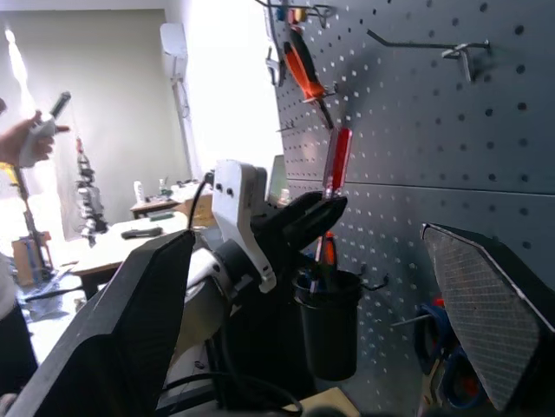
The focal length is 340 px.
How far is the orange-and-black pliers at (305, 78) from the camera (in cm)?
42.0
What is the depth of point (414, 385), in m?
0.396
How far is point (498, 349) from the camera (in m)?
0.071
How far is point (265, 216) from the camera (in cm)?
28.8
